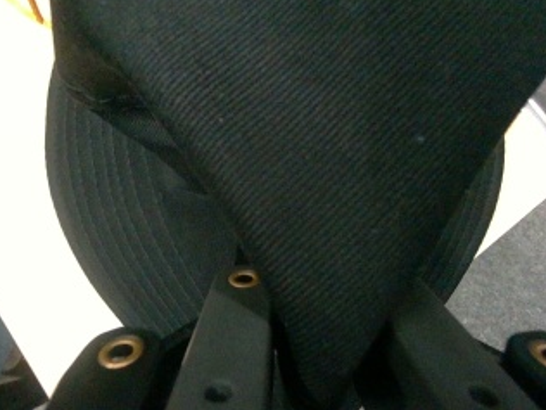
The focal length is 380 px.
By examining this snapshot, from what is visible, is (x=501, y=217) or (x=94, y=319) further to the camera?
(x=501, y=217)

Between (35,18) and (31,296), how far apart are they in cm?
31.9

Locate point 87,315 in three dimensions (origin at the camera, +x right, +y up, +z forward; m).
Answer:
(-0.184, -0.110, 0.365)

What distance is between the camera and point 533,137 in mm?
468

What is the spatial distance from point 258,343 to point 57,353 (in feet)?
1.233

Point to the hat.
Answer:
[325, 153]

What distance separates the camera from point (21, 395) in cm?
44.7

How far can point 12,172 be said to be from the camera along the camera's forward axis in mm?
385

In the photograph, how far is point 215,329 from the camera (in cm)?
6.6

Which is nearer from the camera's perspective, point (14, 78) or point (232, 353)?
point (232, 353)

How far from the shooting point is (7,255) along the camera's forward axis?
0.368 meters

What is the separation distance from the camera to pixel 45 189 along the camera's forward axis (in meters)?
0.385

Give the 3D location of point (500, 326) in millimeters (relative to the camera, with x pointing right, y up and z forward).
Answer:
(647, -345, 1091)

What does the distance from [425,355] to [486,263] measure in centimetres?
122.4

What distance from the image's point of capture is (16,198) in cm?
38.0

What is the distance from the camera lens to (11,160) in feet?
1.270

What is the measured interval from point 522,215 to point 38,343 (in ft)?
1.771

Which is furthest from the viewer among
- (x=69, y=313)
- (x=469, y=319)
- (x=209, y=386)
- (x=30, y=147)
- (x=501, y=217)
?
(x=469, y=319)
